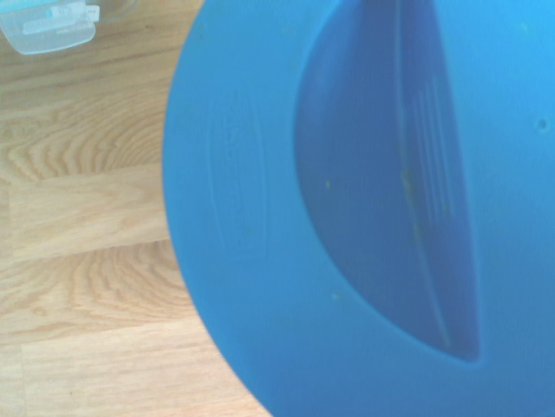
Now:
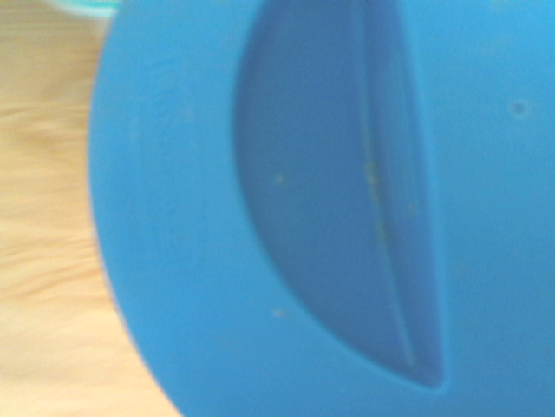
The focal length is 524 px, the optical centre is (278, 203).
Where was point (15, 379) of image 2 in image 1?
out of view
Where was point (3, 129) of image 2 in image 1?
out of view
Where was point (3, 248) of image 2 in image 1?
out of view
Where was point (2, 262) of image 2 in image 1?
out of view
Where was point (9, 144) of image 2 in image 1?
out of view
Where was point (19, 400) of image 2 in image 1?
out of view
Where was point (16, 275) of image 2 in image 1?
out of view
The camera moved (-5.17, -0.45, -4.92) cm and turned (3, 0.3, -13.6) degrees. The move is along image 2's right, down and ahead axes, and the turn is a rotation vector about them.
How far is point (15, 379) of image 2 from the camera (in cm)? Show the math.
Same point in image 1: out of view, so can't triangulate
Estimated depth ~ 36.3 cm
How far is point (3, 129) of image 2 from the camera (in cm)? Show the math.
Same point in image 1: out of view, so can't triangulate
Estimated depth ~ 38.6 cm
